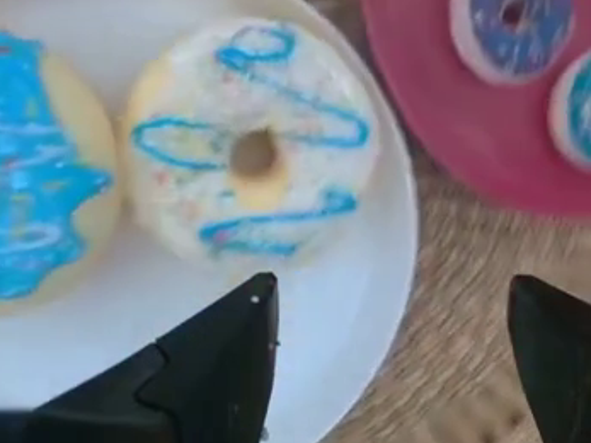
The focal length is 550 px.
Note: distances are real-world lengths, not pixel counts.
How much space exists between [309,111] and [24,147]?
78 millimetres

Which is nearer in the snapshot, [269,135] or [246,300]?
[246,300]

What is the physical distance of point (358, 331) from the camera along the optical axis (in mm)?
212

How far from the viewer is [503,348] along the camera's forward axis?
0.248 m

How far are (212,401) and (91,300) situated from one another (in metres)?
0.139

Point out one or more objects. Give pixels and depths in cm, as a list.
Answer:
- wicker tray (469,379): 24.6 cm
- dark blue donut (511,12): 19.6 cm
- white plate (375,251): 20.6 cm
- red plate (487,149): 21.2 cm
- white-sprinkled donut (251,140): 17.5 cm

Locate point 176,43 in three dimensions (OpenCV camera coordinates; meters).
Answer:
(-0.034, -0.051, 0.162)

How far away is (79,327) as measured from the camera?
19.8 centimetres

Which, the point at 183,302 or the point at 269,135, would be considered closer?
the point at 269,135

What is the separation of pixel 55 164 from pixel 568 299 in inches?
5.03

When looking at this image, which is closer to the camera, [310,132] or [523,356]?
[523,356]

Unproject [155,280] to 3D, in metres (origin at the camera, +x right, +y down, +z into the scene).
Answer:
(-0.048, 0.020, 0.200)

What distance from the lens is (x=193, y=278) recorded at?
0.202 metres

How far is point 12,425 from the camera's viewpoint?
1.50 inches

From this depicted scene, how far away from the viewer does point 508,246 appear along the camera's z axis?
240 millimetres

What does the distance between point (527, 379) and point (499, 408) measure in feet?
0.577

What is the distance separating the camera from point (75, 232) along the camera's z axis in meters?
0.155

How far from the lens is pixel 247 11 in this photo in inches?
6.92
